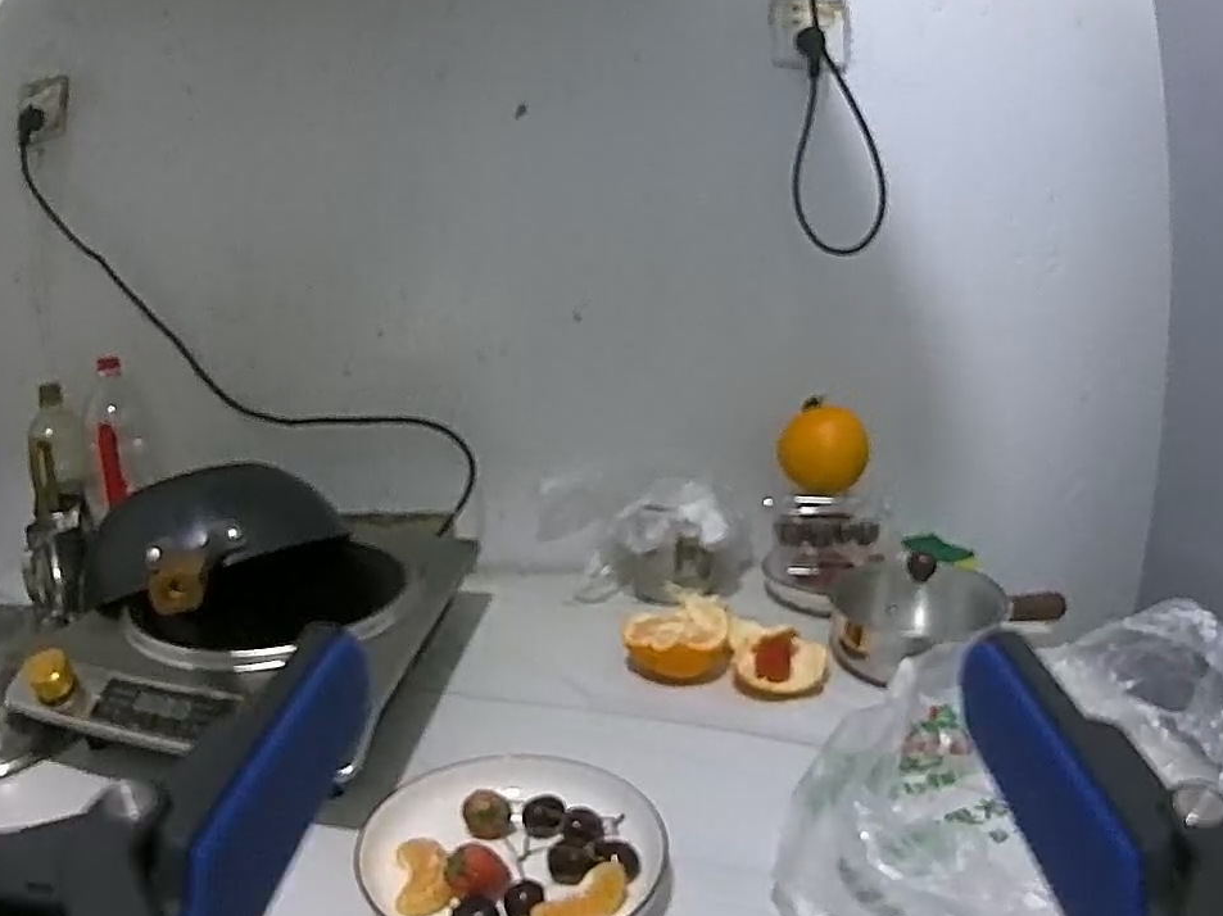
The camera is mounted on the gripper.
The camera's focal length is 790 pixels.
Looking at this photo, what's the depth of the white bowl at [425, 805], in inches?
17.9 in
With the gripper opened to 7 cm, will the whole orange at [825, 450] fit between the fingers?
No
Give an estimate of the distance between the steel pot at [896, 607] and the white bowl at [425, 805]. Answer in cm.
45.1 cm
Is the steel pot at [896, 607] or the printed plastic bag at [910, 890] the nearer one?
The printed plastic bag
